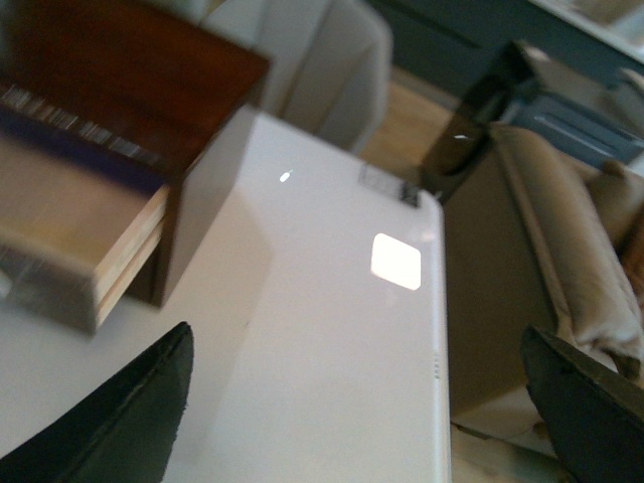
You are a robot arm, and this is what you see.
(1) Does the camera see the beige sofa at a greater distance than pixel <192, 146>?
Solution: yes
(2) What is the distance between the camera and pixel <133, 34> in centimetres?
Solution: approx. 40.2 cm
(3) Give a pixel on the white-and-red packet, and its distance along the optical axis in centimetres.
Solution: not found
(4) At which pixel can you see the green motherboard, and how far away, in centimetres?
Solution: green motherboard not visible
